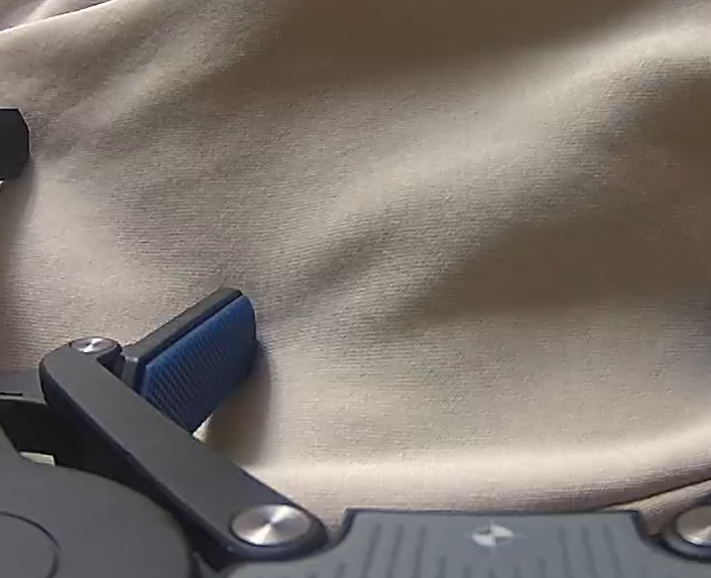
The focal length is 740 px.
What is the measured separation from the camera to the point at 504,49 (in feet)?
0.53

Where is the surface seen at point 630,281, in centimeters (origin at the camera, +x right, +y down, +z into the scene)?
(5.1, 0.0, 13.6)

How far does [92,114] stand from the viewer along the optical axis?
0.596 feet

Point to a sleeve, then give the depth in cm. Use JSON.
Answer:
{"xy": [480, 33], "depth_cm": 16.5}

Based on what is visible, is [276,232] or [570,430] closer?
[570,430]

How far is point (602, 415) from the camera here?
4.95 inches

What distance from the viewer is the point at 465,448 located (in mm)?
128

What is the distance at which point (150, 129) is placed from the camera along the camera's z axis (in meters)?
0.18

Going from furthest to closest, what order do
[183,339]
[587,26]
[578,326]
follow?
1. [587,26]
2. [578,326]
3. [183,339]

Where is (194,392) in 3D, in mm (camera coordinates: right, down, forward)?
(-25, 16, 113)

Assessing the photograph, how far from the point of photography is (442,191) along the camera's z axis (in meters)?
0.15

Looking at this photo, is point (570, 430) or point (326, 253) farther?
point (326, 253)

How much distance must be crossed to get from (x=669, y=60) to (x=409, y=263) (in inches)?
2.78

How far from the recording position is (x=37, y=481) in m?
0.07

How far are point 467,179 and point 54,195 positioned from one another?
0.326 ft

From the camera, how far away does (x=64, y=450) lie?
0.09 meters

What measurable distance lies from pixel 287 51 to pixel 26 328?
0.291 feet
